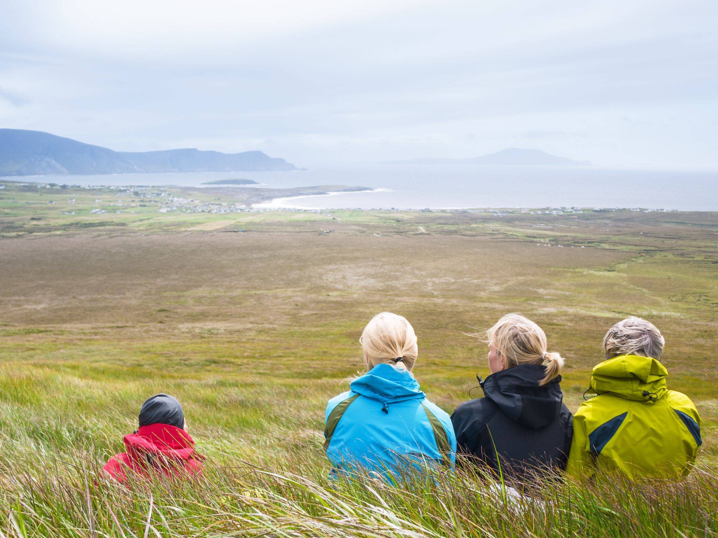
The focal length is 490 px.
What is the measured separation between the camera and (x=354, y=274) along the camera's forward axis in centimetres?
5659

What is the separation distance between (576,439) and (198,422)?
6.37m

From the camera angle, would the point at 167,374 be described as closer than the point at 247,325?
Yes

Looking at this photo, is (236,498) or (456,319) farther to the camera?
(456,319)

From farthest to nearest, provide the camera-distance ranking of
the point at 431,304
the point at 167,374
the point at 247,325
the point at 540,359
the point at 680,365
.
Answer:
the point at 431,304, the point at 247,325, the point at 680,365, the point at 167,374, the point at 540,359

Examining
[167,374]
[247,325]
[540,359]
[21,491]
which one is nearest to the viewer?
[21,491]

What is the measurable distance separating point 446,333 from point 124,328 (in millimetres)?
22875

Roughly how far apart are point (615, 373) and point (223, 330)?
1303 inches

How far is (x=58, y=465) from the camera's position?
97.2 inches

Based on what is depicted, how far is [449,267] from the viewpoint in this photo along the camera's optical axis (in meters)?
61.8

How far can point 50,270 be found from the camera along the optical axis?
179 ft

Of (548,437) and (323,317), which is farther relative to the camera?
(323,317)

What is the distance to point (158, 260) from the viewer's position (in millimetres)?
62086

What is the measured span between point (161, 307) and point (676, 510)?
140 ft

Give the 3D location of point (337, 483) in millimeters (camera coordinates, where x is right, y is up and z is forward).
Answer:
(-108, -1040, 2321)

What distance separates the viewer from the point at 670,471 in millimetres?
3235

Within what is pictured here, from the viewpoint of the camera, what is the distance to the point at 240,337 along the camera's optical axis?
32729 mm

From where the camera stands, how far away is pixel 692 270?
62.1 meters

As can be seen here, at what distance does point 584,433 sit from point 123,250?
74341 mm

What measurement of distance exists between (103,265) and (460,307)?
142 feet

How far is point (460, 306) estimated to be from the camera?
139 feet

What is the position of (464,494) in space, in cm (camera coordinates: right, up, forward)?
(48, -103, 223)

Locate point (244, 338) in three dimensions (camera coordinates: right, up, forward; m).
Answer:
(-7.79, -4.75, 32.29)
